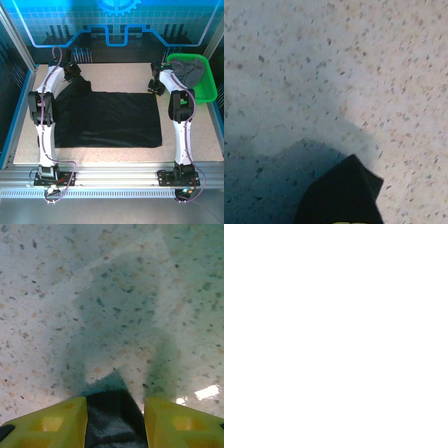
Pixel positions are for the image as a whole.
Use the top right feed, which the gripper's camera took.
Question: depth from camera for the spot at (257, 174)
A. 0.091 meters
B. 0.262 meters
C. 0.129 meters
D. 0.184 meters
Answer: D. 0.184 meters

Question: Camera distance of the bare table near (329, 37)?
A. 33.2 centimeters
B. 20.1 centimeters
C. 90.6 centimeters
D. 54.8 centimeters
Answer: B. 20.1 centimeters

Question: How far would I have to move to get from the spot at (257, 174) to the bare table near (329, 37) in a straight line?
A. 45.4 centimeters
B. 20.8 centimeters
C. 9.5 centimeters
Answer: C. 9.5 centimeters

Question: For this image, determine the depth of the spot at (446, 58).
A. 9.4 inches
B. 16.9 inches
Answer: A. 9.4 inches

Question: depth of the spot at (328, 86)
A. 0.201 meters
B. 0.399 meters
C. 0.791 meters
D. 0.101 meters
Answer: A. 0.201 meters

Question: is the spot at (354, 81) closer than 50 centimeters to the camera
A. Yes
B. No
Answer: A. Yes

